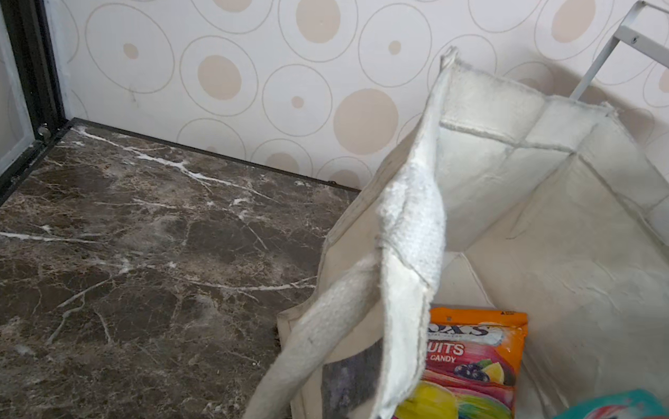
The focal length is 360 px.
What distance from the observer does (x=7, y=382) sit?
274 millimetres

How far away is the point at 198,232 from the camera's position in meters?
0.434

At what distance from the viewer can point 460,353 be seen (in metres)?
0.264

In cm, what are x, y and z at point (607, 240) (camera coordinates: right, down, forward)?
(19.0, 2.0, 23.5)

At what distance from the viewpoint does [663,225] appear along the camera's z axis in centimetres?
21.2

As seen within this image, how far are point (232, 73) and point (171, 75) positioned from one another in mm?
84

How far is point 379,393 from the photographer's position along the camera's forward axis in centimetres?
7.8

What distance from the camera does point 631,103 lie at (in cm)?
57.1

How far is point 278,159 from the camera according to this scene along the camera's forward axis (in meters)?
0.602

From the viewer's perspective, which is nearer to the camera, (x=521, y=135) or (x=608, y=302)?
(x=521, y=135)

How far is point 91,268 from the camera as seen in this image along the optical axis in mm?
361

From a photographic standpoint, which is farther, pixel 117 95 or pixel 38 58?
pixel 117 95

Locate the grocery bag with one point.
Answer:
[592, 255]

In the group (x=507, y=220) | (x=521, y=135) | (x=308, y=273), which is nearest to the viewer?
(x=521, y=135)

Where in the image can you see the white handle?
(289, 382)

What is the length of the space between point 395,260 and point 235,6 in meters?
0.471

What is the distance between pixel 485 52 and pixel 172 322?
521mm

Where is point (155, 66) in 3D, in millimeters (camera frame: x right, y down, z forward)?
(-241, -179, 508)

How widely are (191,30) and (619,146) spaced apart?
0.485 meters
